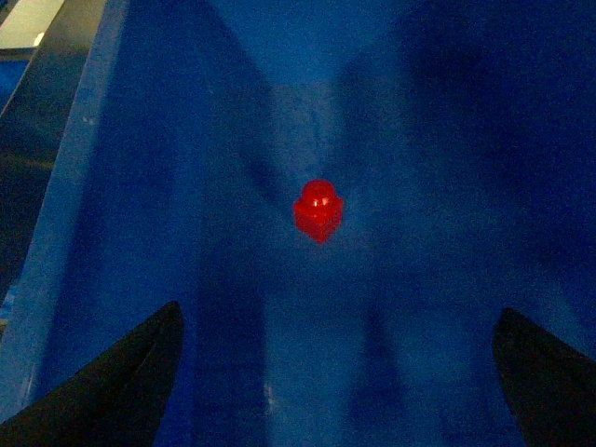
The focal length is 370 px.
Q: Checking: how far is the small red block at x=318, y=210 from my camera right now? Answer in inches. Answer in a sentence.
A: The small red block at x=318, y=210 appears at a camera distance of 11.8 inches.
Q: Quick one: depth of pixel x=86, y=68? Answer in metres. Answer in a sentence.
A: Measured from the camera, pixel x=86, y=68 is 0.211 metres away.
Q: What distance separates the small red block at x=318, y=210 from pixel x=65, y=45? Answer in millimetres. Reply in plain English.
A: Straight-line distance, the small red block at x=318, y=210 to pixel x=65, y=45: 444 millimetres.
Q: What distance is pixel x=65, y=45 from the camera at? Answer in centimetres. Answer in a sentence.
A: From the lens, pixel x=65, y=45 is about 49.2 centimetres away.
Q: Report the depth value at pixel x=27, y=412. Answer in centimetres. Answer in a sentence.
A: The z-distance from the camera to pixel x=27, y=412 is 6.2 centimetres.
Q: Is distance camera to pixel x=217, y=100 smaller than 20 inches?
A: Yes
